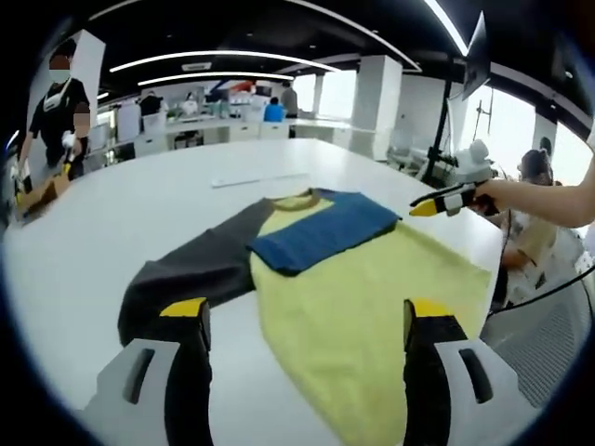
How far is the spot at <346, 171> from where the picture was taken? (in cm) 66 cm.
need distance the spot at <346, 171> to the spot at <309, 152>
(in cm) 25 cm.
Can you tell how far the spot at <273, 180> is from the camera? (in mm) 517 mm.
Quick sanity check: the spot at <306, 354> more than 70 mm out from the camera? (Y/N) Y.
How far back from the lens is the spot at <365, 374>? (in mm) 137 mm.
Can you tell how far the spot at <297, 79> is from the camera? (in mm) 5587 mm.
